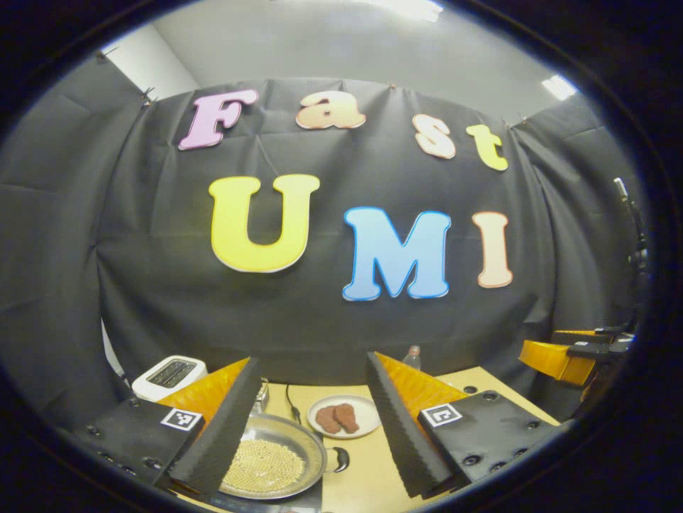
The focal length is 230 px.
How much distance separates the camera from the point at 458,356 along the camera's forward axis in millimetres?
743

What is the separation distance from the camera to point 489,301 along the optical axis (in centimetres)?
73.5

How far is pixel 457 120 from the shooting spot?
2.571 feet

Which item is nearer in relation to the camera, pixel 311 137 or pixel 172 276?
pixel 172 276

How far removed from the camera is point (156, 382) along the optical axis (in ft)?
1.079

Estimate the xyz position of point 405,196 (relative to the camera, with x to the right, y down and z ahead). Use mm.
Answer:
(220, -227, 724)

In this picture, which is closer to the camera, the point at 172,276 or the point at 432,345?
the point at 172,276

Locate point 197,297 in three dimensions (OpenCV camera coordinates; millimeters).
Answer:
(-462, 153, 618)

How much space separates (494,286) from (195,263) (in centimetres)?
109.1

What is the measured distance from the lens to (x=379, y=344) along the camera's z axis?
27.99 inches

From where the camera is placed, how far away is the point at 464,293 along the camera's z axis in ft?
2.390

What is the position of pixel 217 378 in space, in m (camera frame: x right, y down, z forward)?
(-0.066, 0.078, 0.095)

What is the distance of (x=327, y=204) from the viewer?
2.266 ft

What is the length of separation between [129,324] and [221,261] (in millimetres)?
535

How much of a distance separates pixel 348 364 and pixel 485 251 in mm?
685

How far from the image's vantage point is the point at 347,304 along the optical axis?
69.0 centimetres

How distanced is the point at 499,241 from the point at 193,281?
113.2 centimetres

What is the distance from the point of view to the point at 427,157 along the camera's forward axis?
2.420 feet

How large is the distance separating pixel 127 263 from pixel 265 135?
0.746 metres

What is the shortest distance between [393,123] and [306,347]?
38.43 inches
